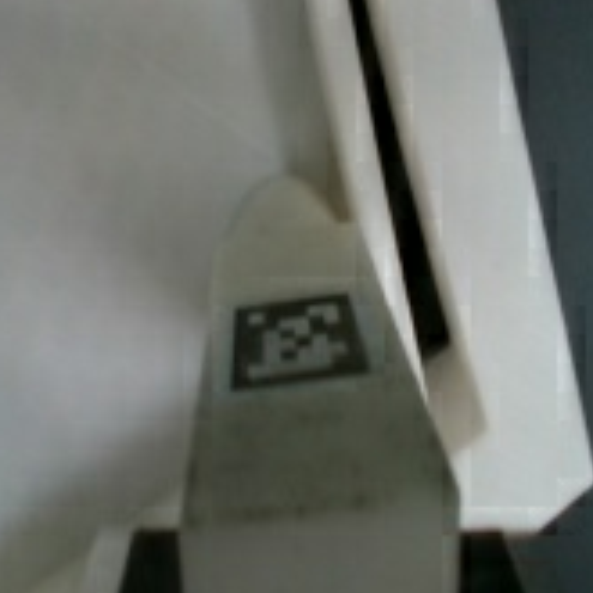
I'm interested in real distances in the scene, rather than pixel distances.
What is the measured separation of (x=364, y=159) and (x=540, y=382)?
49mm

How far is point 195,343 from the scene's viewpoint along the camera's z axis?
0.483 ft

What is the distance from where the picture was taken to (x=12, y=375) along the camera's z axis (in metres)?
0.15

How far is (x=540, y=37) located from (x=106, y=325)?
0.12m

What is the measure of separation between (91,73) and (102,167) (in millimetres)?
13

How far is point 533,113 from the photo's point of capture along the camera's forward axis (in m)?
0.14

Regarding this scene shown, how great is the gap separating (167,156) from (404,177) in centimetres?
5.8

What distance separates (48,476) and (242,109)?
0.256 feet

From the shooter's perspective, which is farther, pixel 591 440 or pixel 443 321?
pixel 591 440

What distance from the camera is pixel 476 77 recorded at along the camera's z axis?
114 millimetres

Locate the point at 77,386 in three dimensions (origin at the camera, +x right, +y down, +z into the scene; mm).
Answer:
(-58, 13, 150)

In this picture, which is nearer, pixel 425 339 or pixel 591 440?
pixel 425 339

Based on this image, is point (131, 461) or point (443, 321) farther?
point (131, 461)

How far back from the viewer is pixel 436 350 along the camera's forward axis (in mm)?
134

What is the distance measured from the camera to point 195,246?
0.470ft

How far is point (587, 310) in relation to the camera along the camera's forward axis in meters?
0.16

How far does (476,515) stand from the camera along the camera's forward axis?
13.6 cm

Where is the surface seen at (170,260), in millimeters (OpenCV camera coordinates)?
(-32, -5, 144)

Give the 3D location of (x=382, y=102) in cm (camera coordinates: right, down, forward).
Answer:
(1.9, -2.4, 12.5)

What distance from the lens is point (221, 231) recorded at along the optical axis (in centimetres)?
14.2

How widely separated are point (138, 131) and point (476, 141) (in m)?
0.08
